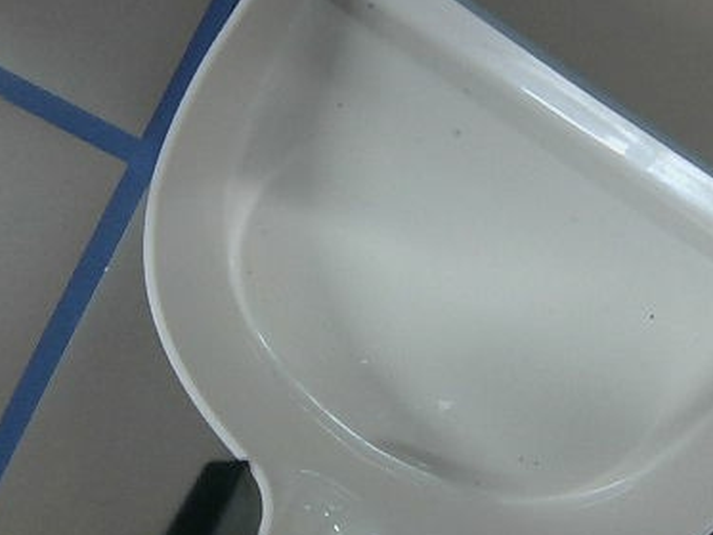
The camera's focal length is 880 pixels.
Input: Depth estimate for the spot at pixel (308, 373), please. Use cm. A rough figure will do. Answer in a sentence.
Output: The spot at pixel (308, 373) has a depth from the camera of 33 cm.
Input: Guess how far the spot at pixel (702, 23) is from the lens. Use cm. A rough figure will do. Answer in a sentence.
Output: Looking through the camera, the spot at pixel (702, 23) is about 33 cm away.
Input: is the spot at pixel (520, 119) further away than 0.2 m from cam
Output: Yes.
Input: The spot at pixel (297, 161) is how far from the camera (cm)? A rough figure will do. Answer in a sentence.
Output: In camera coordinates, the spot at pixel (297, 161) has a depth of 33 cm.
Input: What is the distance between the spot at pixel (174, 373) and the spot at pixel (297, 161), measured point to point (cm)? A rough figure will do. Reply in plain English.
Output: Straight-line distance, the spot at pixel (174, 373) to the spot at pixel (297, 161): 9 cm.
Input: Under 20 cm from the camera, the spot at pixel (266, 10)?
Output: No.
